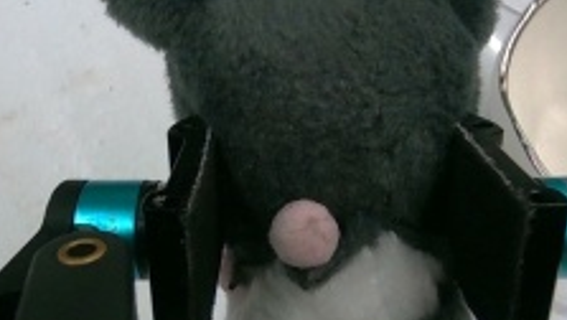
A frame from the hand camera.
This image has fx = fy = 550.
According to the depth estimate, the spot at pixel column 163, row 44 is 8.9cm from the camera.
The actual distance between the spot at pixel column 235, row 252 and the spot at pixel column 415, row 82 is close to 3.6cm.
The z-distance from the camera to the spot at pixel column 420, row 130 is 7.7cm.
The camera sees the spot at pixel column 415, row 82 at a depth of 7.6cm.
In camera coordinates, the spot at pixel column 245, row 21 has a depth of 7.6cm.
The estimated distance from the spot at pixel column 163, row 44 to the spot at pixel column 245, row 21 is 1.9cm.
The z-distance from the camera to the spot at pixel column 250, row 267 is 8.0cm.
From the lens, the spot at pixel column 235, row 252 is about 8.5cm away.
